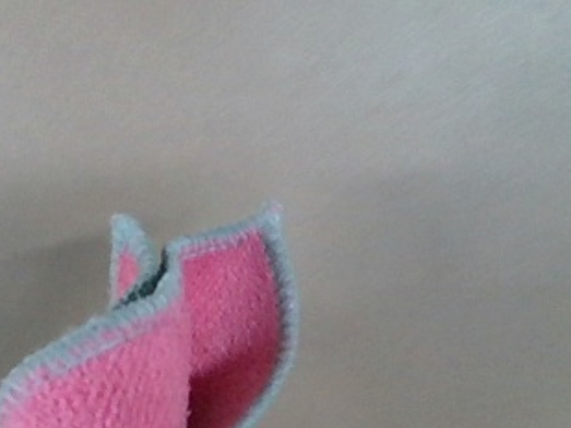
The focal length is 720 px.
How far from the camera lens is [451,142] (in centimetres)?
28.8

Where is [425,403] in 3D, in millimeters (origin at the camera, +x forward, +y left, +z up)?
(299, -57, -78)

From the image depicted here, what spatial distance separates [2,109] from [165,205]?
0.073 m

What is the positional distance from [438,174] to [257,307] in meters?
0.141

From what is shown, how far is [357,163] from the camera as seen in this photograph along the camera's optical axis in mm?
285

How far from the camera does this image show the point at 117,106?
0.274 metres

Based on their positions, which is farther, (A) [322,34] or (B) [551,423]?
(B) [551,423]

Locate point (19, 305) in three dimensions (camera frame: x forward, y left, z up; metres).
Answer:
(0.278, 0.108, -0.037)

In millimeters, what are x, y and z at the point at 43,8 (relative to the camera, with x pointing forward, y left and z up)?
(267, 92, 78)

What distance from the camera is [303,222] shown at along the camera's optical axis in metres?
0.286

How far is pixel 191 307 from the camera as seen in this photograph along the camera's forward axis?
16.7 centimetres

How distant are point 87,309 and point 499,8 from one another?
0.195 m

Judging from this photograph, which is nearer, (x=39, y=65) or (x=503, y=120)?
(x=39, y=65)

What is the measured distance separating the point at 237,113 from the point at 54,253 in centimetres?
9.1

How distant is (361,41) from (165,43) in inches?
2.90

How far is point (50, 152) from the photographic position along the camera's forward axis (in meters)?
0.273

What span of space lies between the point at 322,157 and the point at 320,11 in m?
0.054

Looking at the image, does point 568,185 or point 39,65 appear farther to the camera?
point 568,185

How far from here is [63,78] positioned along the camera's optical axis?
10.64 inches

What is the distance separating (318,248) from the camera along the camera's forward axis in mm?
288

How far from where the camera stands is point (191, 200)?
28.0 cm
